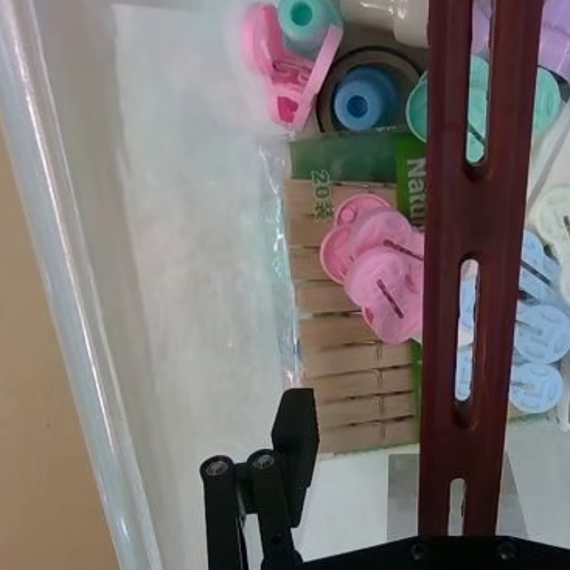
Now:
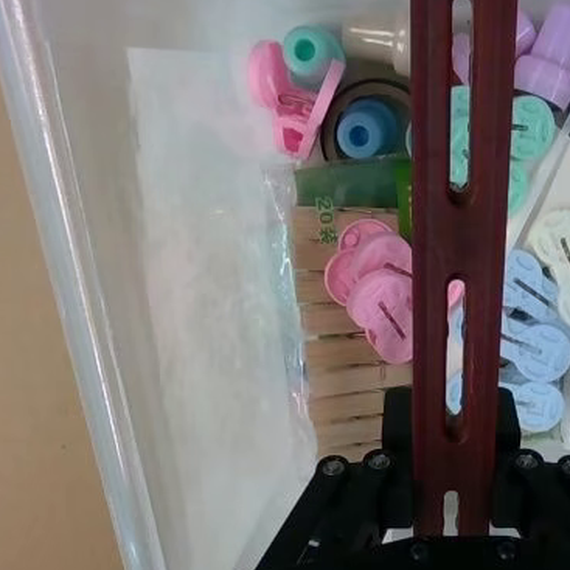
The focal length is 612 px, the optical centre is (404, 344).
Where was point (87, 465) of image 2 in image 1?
[74, 444]
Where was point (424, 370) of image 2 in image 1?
[435, 354]
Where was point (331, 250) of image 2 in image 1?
[327, 226]
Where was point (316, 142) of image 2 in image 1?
[311, 112]
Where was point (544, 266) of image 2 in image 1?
[545, 244]
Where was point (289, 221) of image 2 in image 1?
[284, 195]
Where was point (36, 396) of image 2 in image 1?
[20, 374]
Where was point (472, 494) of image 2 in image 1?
[480, 482]
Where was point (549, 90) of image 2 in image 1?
[555, 61]
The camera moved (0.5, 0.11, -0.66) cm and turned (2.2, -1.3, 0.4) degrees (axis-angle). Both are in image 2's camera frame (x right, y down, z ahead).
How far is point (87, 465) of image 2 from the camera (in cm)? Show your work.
In image 1: (74, 444)
Lens distortion: small
Corrected for the turn = (74, 444) rotated by (-2.2, 1.3, -0.4) degrees = (90, 469)
Shift in y = 469 − 465 = 4 px, too small to triangulate
Depth ≈ 40.6 cm
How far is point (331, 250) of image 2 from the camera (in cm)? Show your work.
In image 1: (327, 226)
Lens distortion: small
Corrected for the turn = (327, 226) rotated by (-2.2, 1.3, -0.4) degrees = (341, 251)
Shift in x = 341 − 331 = 10 px
Pixels from centre = 341 − 404 = -63 px
Depth = (focal length × move right − pixels from centre × move ahead) ÷ shift = (612 × 0.5 − (-63) × (-0.66)) ÷ 10 = (306 − 41.58) ÷ 10 = 264.42 ÷ 10 = 26.4 cm
